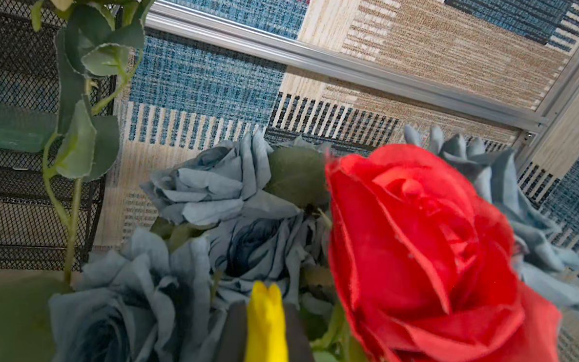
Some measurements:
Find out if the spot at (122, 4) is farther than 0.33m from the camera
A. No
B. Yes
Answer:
A
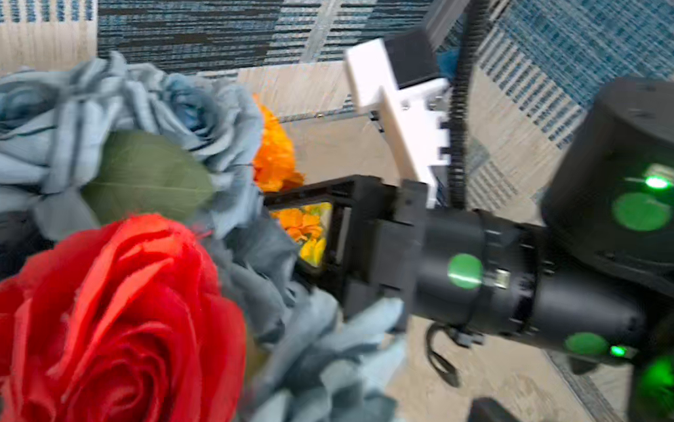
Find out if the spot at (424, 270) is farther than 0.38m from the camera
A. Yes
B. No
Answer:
B
